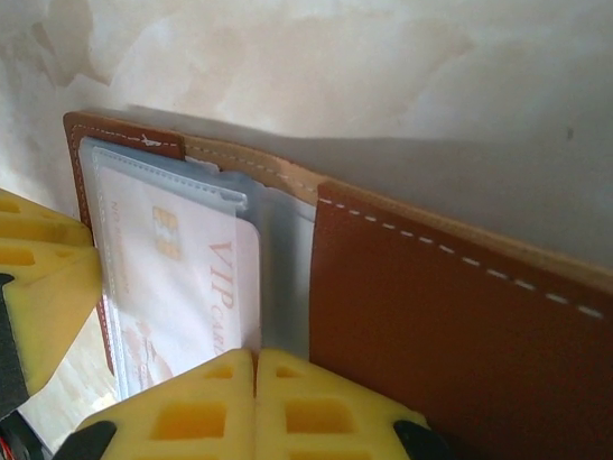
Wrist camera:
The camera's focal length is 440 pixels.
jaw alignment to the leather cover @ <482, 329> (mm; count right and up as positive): [31, 31]
